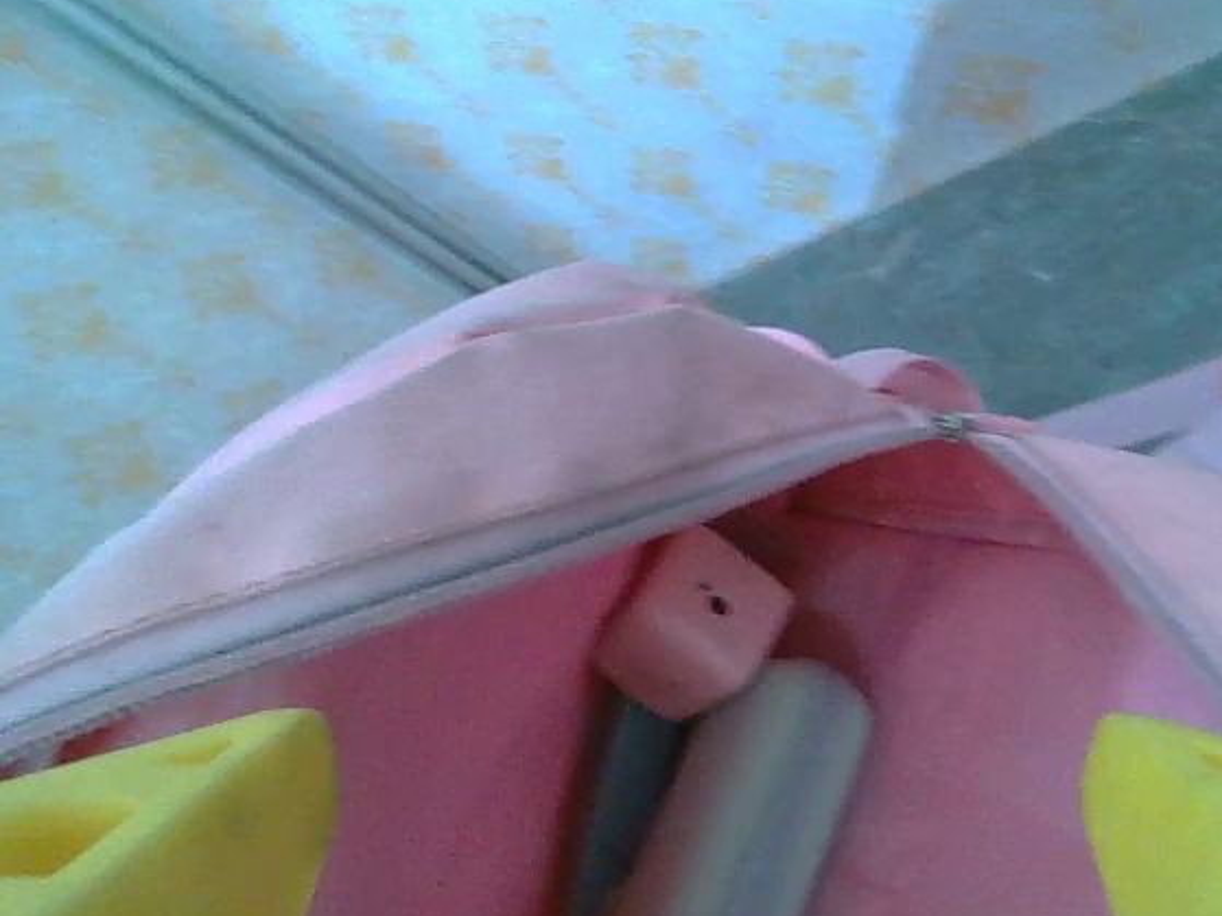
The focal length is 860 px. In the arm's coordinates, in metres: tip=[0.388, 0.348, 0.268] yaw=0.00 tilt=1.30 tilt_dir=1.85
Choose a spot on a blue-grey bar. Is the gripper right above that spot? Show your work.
Blue-grey bar: at (755, 823)
Going straight down, the gripper lands: below the image
Gap right in the image: about -0.146 m
Gap up in the image: about 0.061 m
Image right, in the arm's axes = (cos(yaw), sin(yaw)) = (cos(0.00), sin(0.00)) = (1.000, 0.000)
Image up, in the arm's axes = (-sin(yaw), cos(yaw)) = (0.000, 1.000)
Move = gap right * image right + gap up * image up = -0.146 * (1.000, 0.000) + 0.061 * (0.000, 1.000) = (-0.146, 0.061) m
New position = tip + move = (0.388, 0.348) + (-0.146, 0.061) = (0.242, 0.409) m
Length of the move = sqrt((-0.146)^2 + 0.061^2) = 0.158 m
Lined up (within 0.02 m)? 0.158 >= 0.02, so no
